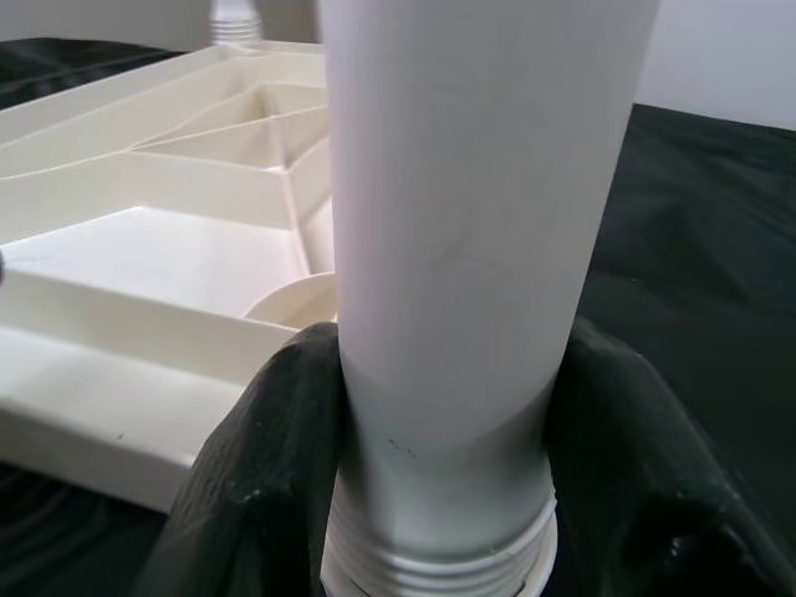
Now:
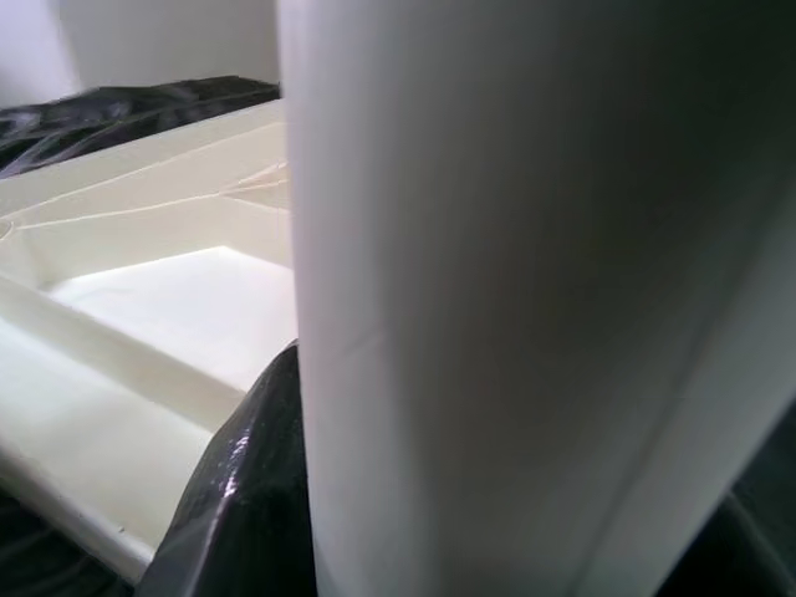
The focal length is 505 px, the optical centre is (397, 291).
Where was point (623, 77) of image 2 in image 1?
out of view
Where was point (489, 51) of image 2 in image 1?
out of view
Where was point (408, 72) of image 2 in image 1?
out of view
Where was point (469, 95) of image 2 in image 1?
out of view
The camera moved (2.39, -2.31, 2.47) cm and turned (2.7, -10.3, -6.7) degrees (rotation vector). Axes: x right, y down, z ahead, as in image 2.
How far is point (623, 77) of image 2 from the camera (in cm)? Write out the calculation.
Match in image 1: out of view, so can't triangulate
Estimated depth ≈ 4.5 cm
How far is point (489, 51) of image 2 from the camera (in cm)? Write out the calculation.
Match in image 1: out of view, so can't triangulate
Estimated depth ≈ 4.7 cm
